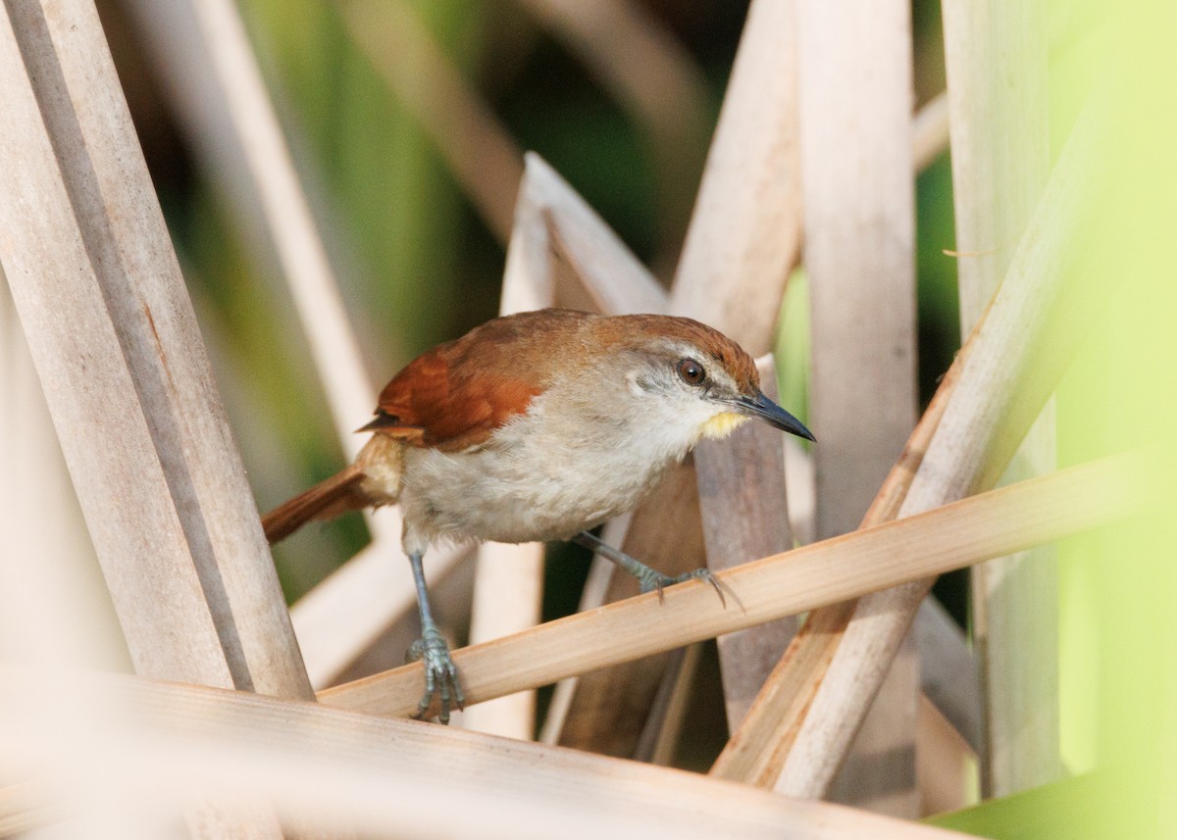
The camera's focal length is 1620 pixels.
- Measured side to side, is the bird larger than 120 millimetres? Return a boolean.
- False
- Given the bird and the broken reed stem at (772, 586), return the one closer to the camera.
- The broken reed stem.
